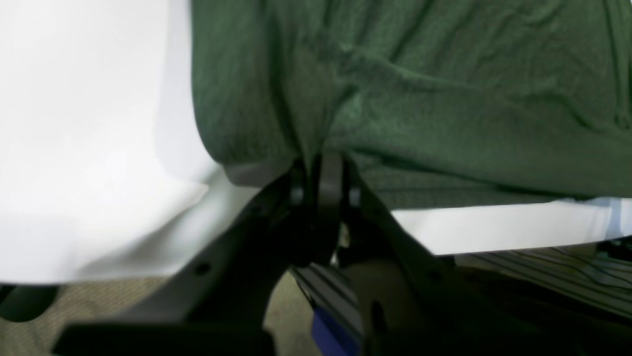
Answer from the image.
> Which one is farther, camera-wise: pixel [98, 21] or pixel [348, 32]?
pixel [348, 32]
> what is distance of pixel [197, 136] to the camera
12.5 centimetres
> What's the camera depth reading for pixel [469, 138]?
19.5 centimetres
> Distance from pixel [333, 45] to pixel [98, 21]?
10.1 centimetres
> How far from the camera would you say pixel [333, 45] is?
13.8 centimetres
